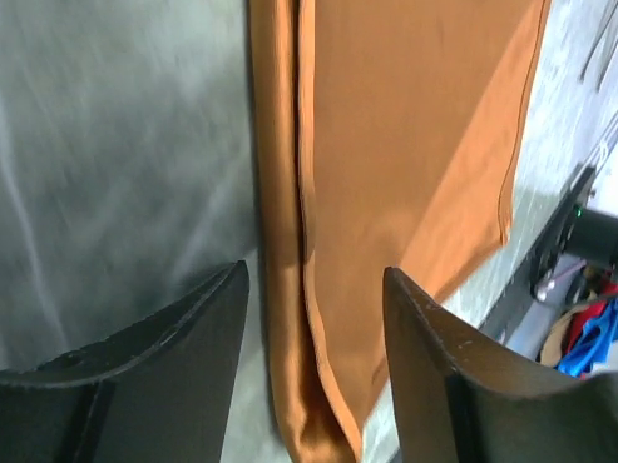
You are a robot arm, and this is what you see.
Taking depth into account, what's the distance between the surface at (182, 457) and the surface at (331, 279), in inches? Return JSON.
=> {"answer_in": 4.0}
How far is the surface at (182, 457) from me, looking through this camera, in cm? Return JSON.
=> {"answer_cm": 9.4}
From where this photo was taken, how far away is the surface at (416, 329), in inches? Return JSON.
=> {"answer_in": 3.7}
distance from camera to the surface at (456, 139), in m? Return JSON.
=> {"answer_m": 0.245}
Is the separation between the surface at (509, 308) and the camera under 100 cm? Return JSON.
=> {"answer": true}
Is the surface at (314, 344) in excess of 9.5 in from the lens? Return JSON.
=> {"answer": false}
